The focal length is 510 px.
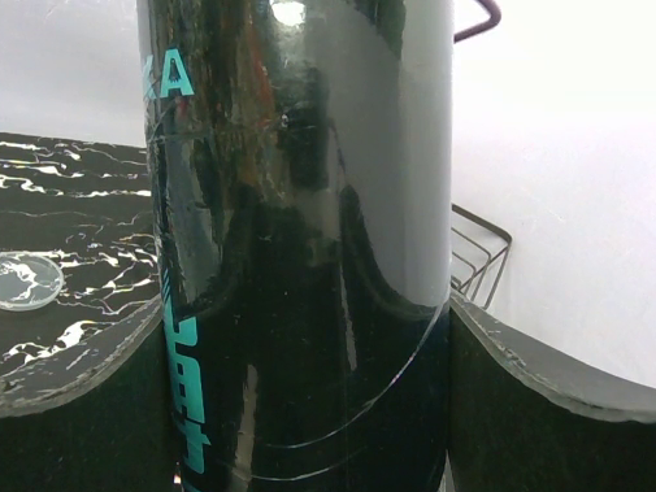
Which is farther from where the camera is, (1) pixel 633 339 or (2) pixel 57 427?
(1) pixel 633 339

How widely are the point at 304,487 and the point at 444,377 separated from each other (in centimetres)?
3.9

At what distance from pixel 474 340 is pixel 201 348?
0.182ft

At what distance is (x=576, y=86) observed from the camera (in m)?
0.607

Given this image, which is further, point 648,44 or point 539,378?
point 648,44

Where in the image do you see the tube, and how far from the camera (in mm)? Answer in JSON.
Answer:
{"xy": [290, 174], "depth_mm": 87}

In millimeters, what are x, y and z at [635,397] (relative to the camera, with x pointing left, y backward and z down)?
(-42, -70, 21)

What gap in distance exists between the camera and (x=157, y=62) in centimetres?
9.1

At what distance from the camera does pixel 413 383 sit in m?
0.104

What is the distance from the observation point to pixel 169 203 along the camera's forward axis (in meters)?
0.098

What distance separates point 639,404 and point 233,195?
0.222 ft

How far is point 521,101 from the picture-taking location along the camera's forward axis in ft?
2.171

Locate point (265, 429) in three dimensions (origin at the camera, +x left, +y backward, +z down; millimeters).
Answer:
(12, -96, 34)

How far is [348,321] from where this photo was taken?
94mm

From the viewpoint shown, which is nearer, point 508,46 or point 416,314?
point 416,314

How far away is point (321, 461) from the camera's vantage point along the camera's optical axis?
0.098 m

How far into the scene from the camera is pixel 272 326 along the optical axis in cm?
9.2

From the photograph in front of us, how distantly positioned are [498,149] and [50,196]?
0.556 meters
